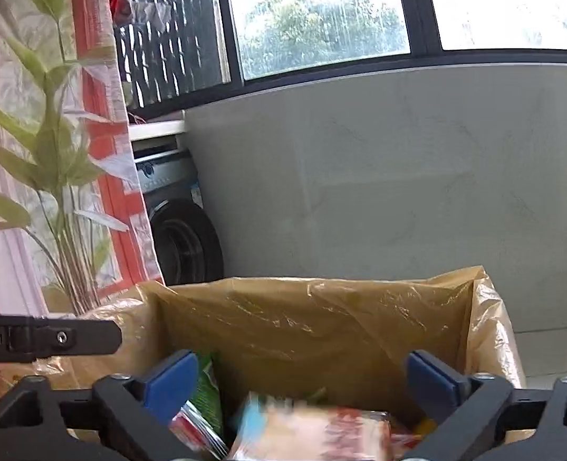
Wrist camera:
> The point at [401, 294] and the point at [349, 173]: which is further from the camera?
The point at [349, 173].
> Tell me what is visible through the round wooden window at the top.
The windows are dark-framed and angular, not round and wooden; greenery shows outside.
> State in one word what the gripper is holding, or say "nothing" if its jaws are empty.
Nothing
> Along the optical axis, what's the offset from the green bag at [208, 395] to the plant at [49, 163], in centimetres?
Roughly 29.6 cm.
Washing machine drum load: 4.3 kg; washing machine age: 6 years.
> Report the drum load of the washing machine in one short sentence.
The washing machine's drum load is 4.3 kg.
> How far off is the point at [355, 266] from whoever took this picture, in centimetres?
Roughly 141.1 cm.
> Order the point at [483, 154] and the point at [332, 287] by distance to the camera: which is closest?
The point at [332, 287].
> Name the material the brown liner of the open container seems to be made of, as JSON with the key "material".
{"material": "plastic"}
